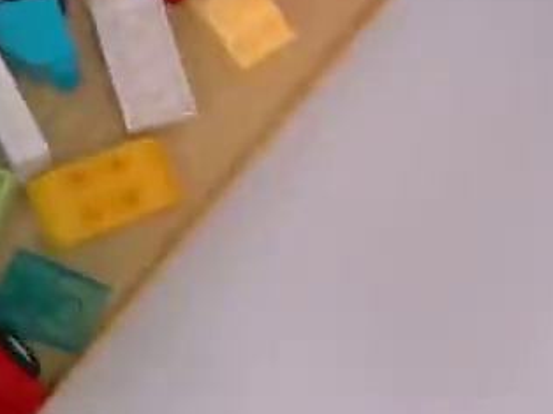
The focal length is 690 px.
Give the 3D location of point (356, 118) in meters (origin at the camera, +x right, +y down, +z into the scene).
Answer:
(0.041, -0.044, 0.349)

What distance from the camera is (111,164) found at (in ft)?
0.988

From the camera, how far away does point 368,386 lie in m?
0.329

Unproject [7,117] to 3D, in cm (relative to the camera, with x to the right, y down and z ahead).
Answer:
(-10.4, -3.5, 27.7)

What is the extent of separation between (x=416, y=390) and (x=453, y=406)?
2.1 cm

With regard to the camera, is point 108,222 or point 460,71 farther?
point 460,71

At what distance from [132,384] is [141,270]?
52 mm

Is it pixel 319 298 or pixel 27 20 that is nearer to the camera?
pixel 27 20

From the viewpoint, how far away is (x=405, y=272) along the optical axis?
34.1 centimetres

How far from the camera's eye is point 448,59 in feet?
1.194

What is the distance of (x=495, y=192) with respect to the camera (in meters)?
0.356

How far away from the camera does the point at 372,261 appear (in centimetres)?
33.9

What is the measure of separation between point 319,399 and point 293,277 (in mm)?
59

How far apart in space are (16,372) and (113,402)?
5.0cm

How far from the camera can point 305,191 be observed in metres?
0.339

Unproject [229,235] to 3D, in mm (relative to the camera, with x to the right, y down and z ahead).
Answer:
(-22, 14, 329)

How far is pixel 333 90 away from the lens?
13.78 inches

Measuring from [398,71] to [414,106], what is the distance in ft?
0.066

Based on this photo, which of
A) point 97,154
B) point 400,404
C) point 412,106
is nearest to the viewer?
point 97,154

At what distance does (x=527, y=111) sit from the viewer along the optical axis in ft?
1.205

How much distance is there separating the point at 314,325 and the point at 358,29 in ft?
0.493

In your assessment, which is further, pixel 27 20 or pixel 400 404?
pixel 400 404

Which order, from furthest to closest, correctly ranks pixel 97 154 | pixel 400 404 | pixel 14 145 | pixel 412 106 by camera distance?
pixel 412 106 > pixel 400 404 > pixel 97 154 > pixel 14 145
